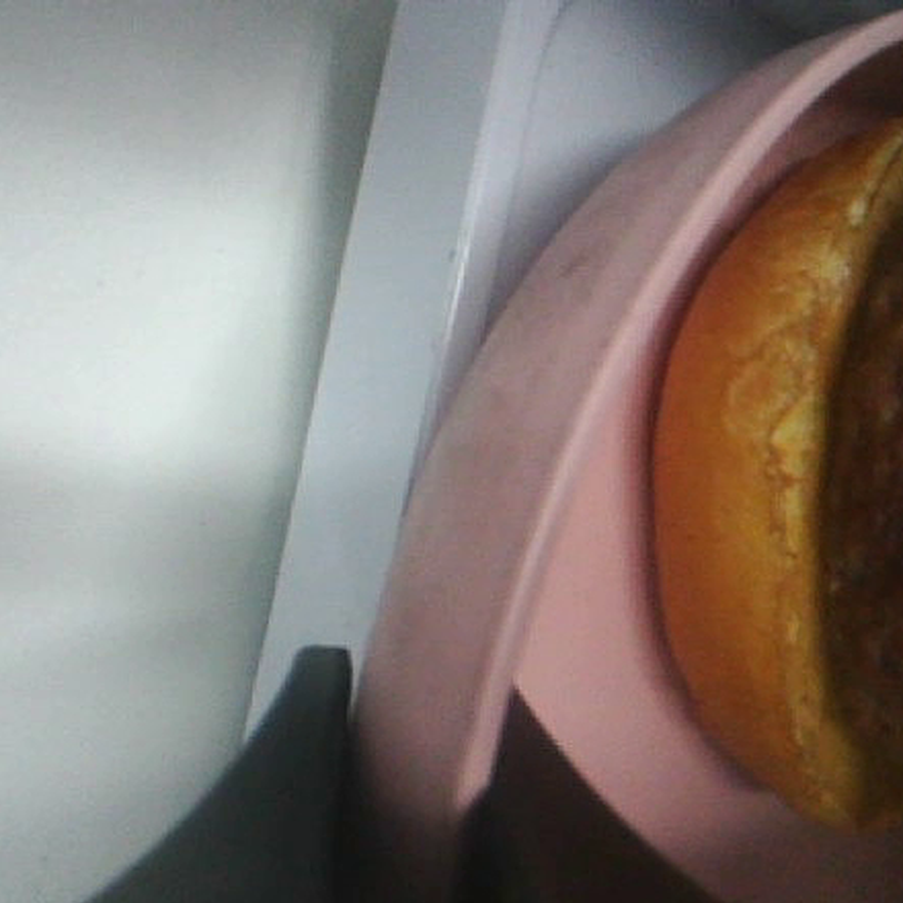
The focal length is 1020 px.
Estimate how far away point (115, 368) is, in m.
0.162
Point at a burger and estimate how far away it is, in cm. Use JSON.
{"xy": [850, 456], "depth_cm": 12.2}
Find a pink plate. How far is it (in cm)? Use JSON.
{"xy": [522, 575], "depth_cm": 8.4}
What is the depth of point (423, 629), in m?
0.091
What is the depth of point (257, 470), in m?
0.180
